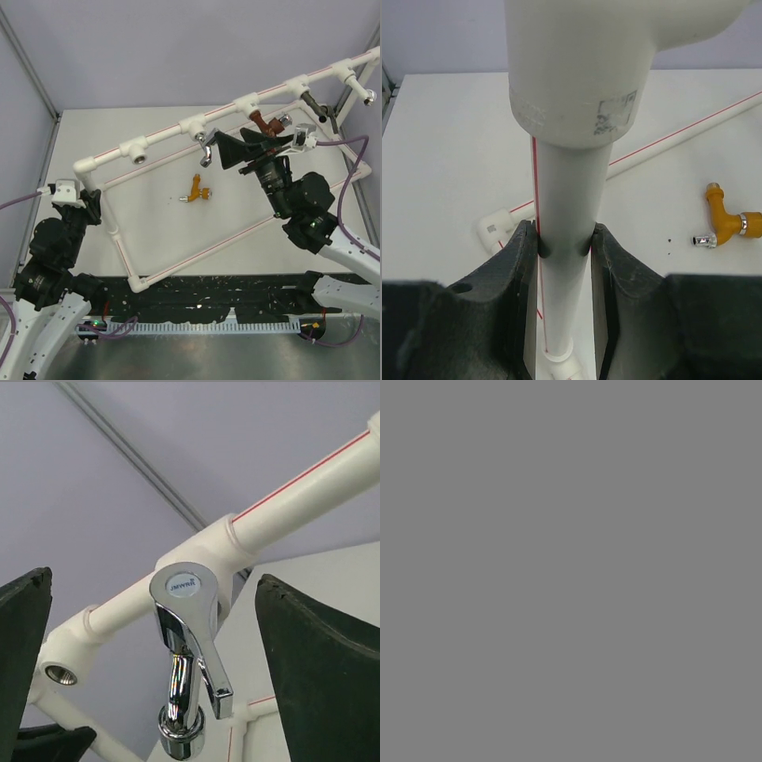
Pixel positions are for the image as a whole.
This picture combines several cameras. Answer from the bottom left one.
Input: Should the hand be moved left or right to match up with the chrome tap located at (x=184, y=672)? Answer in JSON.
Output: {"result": "right"}
